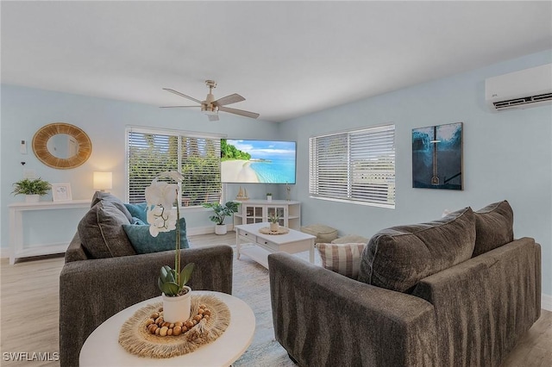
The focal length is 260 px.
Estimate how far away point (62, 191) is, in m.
3.778
